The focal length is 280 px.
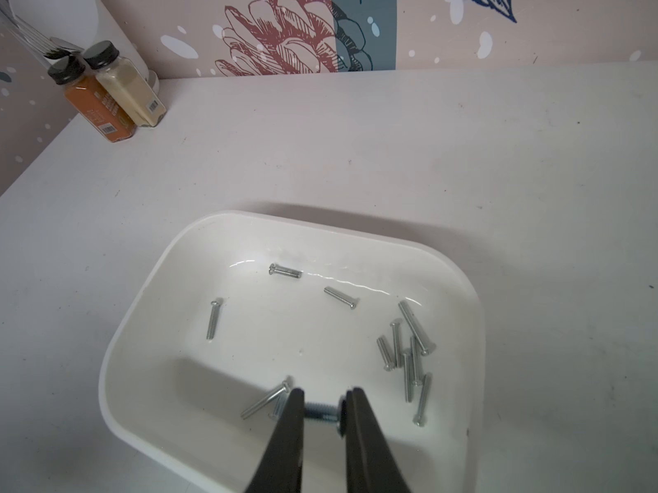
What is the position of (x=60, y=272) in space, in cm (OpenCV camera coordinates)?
(-33.4, 3.0, 33.4)

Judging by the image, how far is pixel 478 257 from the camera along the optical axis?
25.9 centimetres

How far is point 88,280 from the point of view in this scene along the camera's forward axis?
32.0 centimetres

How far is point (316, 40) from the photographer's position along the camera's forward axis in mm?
428

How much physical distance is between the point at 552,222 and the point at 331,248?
0.210 m

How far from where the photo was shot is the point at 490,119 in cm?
34.0

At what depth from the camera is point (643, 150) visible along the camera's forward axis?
0.286 metres

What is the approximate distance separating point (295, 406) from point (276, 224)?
16.8cm

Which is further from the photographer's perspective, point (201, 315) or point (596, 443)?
point (201, 315)

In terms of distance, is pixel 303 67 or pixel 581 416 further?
pixel 303 67

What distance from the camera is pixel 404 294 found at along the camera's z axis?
9.73 inches

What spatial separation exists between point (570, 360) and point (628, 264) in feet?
0.324

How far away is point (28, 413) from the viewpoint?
25.5 cm

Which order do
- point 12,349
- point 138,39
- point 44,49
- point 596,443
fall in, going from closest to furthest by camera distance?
point 596,443
point 12,349
point 44,49
point 138,39

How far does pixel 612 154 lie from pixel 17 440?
627 millimetres

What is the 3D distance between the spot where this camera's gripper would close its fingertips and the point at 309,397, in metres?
0.142

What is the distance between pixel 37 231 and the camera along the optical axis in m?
0.379

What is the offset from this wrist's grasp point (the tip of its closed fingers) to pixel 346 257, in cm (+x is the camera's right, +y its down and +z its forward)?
(1.7, -4.1, 14.4)

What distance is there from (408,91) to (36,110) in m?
0.685

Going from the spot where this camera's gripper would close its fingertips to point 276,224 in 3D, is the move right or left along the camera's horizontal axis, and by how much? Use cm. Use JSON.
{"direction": "left", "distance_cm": 4.4}

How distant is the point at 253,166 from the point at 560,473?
39.1 cm

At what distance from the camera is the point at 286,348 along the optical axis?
24.3 cm

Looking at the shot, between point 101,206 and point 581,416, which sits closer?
point 581,416

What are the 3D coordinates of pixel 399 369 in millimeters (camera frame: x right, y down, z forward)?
(56, 91, 222)

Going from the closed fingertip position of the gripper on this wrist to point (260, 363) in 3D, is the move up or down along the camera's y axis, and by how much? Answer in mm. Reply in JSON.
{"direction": "down", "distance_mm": 45}

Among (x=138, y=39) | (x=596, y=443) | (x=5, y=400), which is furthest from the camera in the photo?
(x=138, y=39)

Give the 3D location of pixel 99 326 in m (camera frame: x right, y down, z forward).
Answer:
(-0.244, 0.079, 0.287)
